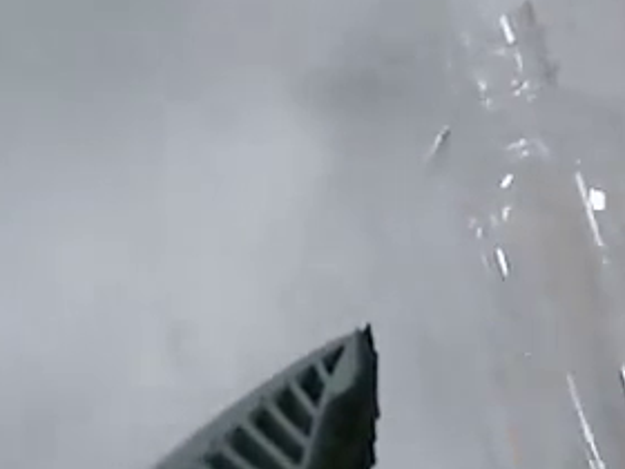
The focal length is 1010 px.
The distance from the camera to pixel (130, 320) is 18.9 centimetres.
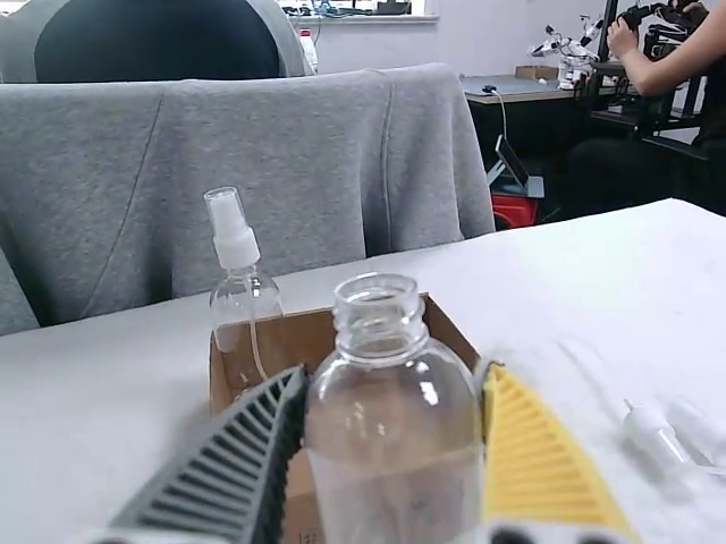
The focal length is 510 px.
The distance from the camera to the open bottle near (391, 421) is 10.7 centimetres.
